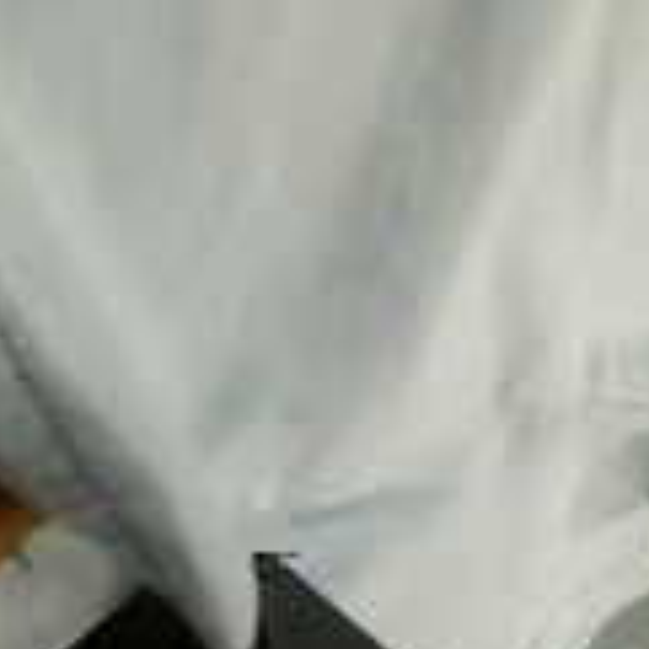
Q1. The point at [581, 249] is how far from the camera? Roughly is fine. Say it as you would aloud.
A1. twenty-five centimetres

Q2. Can you tell how far the point at [185, 313] is from the camera? Roughly is fine. Say it as you would aloud.
A2. eighteen centimetres

Q3. depth from camera for the point at [485, 362]
Roughly is fine. Say it as you would aloud.
A3. twenty-five centimetres

Q4. Quick one: depth of the point at [522, 383]? Roughly is fine. Say it as you would aloud.
A4. twenty-six centimetres

Q5. Is it the point at [555, 415] or the point at [598, 136] that's farther from the camera?
A5. the point at [555, 415]

Q6. depth from camera for the point at [388, 18]
Roughly is fine. Say it as you would aloud.
A6. eighteen centimetres

